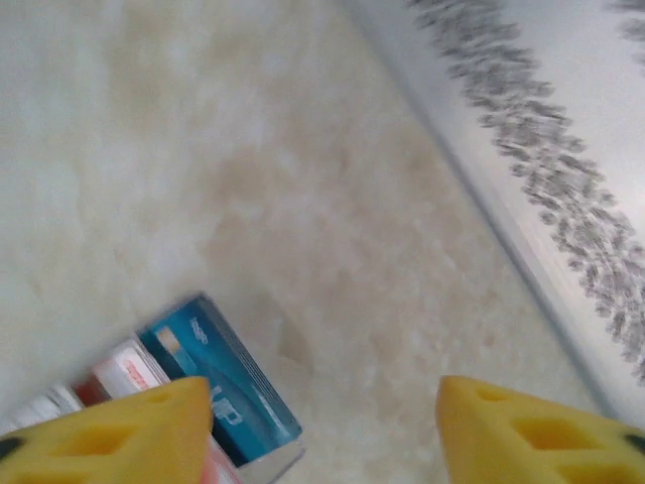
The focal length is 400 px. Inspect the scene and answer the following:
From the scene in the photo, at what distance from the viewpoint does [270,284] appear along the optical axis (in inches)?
11.25

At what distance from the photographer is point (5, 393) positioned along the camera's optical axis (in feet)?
0.65

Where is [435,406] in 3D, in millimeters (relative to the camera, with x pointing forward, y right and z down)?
(332, 95, 135)

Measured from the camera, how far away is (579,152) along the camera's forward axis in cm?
36.2

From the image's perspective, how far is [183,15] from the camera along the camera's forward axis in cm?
30.6

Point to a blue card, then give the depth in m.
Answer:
(228,389), 0.195 m

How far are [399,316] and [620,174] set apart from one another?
235mm

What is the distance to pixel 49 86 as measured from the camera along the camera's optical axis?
0.25 meters

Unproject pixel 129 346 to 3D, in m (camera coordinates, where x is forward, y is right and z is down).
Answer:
(0.183, -0.090, 0.046)

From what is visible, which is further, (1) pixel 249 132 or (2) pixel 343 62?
(2) pixel 343 62

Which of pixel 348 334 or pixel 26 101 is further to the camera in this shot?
pixel 348 334

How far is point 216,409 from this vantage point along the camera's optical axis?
0.20 meters

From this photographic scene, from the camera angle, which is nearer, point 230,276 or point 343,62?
point 230,276

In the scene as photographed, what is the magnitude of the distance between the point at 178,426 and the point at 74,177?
0.22 metres

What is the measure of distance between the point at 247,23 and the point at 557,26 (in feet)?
0.85

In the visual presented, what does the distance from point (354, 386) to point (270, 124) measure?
21.6 cm

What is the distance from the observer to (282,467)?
209 millimetres

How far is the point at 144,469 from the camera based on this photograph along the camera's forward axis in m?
0.06
